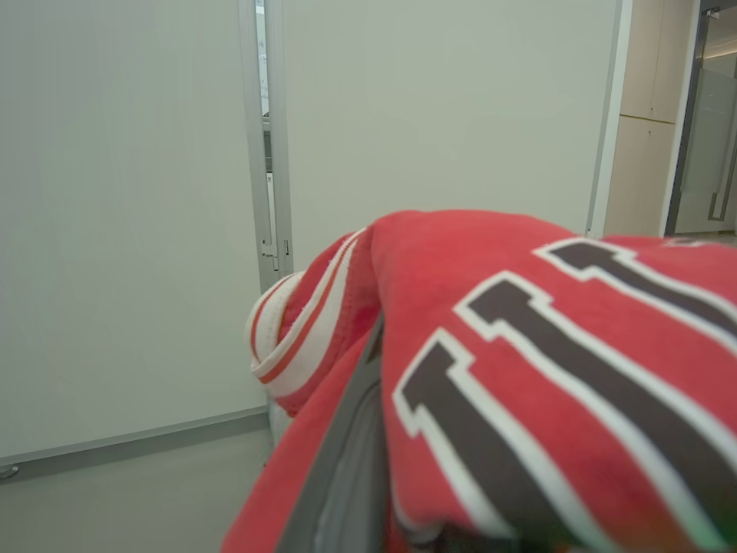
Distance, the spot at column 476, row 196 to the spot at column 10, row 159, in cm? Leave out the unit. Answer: 101.3
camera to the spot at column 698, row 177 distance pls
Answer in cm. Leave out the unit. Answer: 332.8
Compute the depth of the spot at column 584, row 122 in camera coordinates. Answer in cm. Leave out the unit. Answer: 110.1
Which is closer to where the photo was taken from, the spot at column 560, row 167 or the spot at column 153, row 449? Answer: spot at column 153, row 449
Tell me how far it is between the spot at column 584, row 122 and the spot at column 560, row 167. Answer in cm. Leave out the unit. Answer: 15.8
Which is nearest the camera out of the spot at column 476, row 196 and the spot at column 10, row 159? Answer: spot at column 10, row 159
